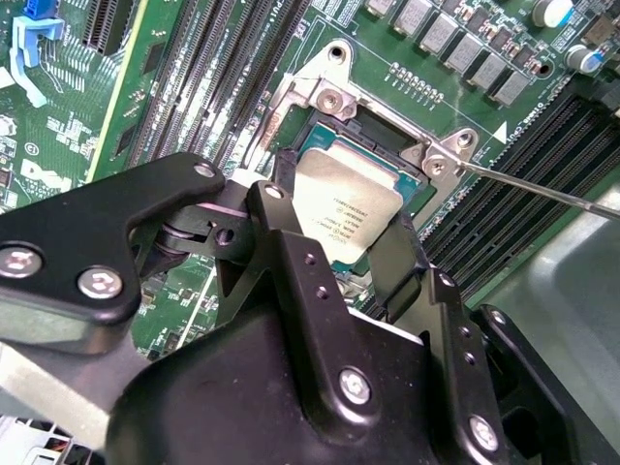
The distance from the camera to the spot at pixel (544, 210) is 15 centimetres.
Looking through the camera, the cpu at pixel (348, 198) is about 14 centimetres away.
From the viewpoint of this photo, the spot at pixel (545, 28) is 12 centimetres away.
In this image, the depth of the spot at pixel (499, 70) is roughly 12 centimetres.
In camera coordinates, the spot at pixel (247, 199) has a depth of 11 centimetres.
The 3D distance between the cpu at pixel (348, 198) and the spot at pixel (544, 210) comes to 8 centimetres.
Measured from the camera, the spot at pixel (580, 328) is 14 centimetres away.
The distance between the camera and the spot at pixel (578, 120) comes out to 13 centimetres.
